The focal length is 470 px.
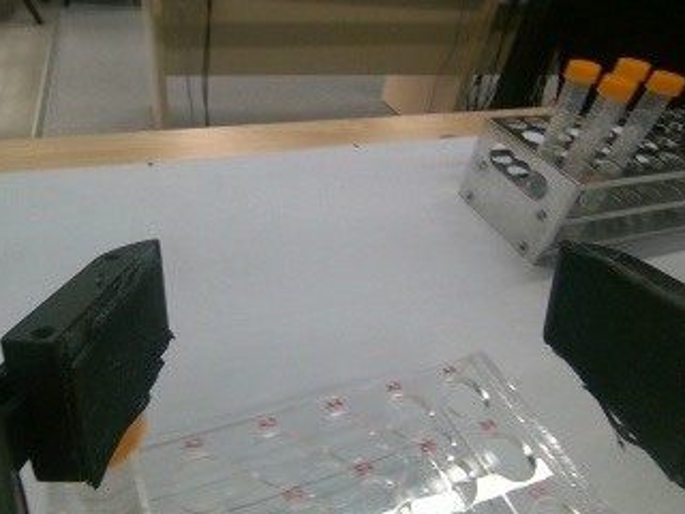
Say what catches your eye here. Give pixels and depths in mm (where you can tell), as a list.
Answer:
- metal tube rack [529, 198]: 357 mm
- clear well plate [369, 450]

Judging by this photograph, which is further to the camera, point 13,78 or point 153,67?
point 13,78

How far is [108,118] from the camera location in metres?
1.904

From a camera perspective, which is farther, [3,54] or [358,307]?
[3,54]

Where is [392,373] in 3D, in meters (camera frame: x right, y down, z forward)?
(0.028, 0.066, 0.264)

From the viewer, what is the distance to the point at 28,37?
2508 mm

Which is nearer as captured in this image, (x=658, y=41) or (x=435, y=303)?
(x=435, y=303)

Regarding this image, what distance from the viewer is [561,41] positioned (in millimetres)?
1451

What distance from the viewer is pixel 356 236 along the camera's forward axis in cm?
35.7

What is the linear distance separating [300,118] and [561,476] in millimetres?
2139

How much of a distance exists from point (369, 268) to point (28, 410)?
10.85 inches

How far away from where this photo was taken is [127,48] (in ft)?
8.469

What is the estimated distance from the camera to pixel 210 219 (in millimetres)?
343

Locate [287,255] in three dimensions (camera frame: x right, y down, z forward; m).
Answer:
(-0.039, -0.001, 0.326)

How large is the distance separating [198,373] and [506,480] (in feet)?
0.516

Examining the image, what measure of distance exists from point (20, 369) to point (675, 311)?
97 mm

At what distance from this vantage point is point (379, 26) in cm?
158.3

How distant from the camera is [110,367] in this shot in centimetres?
7.1
